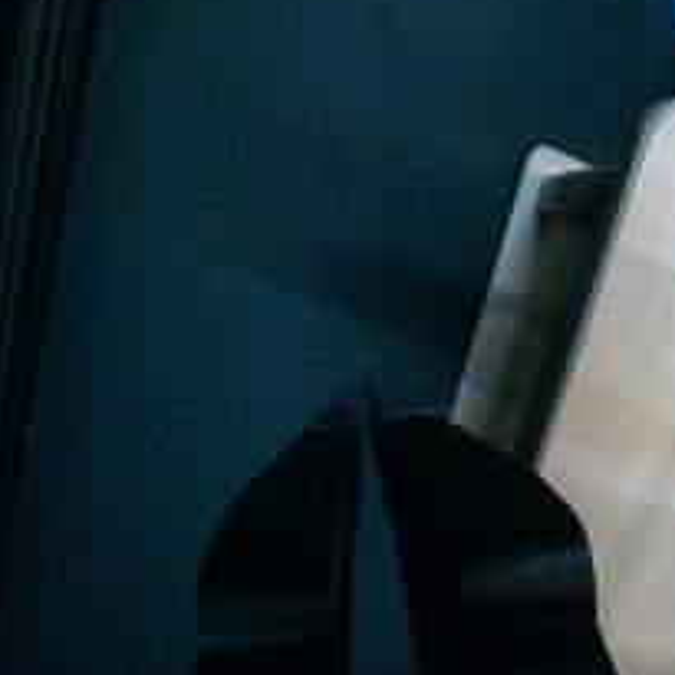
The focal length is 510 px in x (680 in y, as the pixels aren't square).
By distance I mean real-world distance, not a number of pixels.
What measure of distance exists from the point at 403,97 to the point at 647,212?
11.9cm

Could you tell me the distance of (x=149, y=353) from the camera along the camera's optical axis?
0.744 feet

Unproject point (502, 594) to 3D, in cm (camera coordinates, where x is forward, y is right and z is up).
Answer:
(7.1, 2.3, -2.7)

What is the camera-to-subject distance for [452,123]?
0.650ft

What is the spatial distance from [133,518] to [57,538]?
4.0 centimetres

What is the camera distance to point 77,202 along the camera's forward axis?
21.9 centimetres

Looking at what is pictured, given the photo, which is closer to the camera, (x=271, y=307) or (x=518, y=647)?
(x=518, y=647)

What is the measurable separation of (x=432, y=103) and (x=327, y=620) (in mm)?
165

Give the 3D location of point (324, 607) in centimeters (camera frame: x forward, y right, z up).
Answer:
(7.1, -0.2, -2.8)

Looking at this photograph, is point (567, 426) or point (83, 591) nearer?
point (567, 426)

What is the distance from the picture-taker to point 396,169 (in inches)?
8.01

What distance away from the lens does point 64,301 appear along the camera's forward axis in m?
0.227

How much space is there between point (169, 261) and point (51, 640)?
158 mm

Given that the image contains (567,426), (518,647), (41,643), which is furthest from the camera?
(41,643)

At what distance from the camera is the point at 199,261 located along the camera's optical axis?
0.218m

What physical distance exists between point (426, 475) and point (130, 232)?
173 mm

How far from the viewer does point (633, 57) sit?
0.617 ft

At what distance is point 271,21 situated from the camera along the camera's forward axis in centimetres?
20.0

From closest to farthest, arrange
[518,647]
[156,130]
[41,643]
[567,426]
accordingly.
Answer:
[518,647], [567,426], [156,130], [41,643]

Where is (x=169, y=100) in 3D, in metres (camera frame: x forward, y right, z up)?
(0.209, -0.069, 0.073)

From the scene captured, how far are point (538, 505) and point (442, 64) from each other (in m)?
0.154

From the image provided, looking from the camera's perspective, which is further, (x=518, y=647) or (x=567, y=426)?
(x=567, y=426)

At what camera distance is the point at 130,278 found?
0.729 ft
